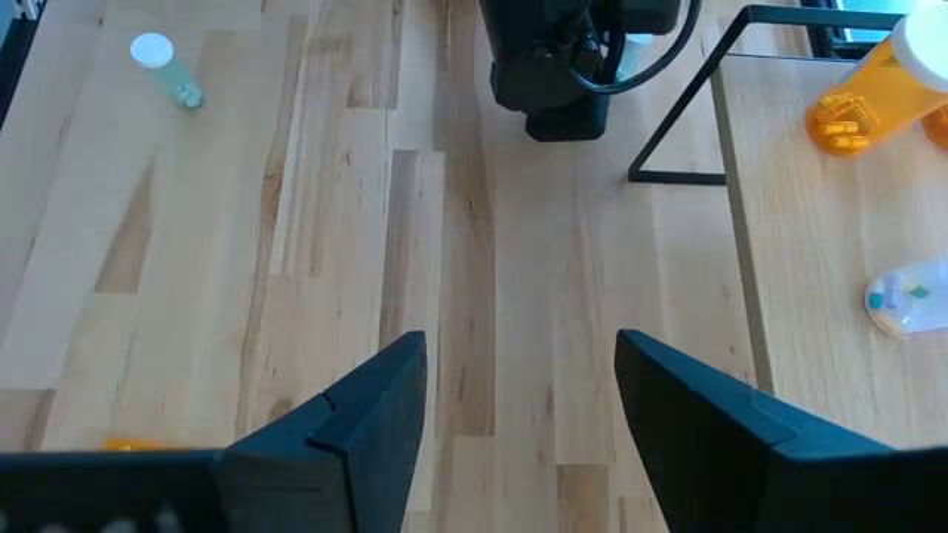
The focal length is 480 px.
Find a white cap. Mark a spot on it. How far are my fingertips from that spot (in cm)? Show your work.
Where the fingertips would meet: pixel (532, 351), depth: about 10.9 cm
White cap: pixel (153, 49), depth: about 34.9 cm
Forward = object depth - fingertip depth = 34.9 - 10.9 = 24.0 cm
Right of the fingertips: about -25.5 cm
Down from the fingertips: about -18.0 cm
Distance = sqrt(forward^2 + right^2 + down^2) = sqrt(24.0^2 + (-25.5)^2 + (-18.0)^2) = 39.4 cm
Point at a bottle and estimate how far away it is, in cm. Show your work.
Position in the image: (893, 89)
Opposite edges: (865, 57), (921, 116)
Span in pixels = sqrt((921 - 865)^2 + (116 - 57)^2) = 81 px
Physical span: about 3.8 cm
Distance from the camera = focal length * physical span / span in pixels = 480 * 3.8 / 81 = 22.5 cm
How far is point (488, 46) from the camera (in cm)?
44.1
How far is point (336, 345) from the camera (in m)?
0.353
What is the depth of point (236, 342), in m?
0.348
